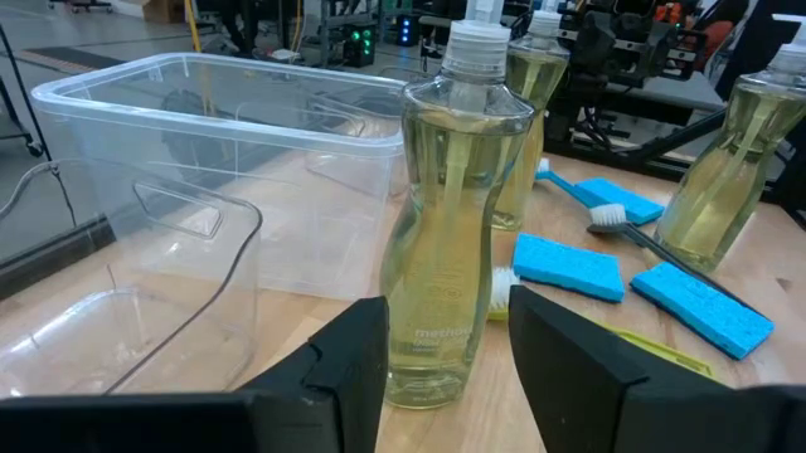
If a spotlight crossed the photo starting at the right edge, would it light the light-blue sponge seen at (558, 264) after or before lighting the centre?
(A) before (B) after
A
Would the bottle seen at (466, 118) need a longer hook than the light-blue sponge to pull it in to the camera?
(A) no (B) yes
A
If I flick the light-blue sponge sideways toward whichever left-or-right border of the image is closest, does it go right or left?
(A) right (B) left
A
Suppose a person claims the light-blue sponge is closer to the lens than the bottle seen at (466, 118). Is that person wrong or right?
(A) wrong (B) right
A
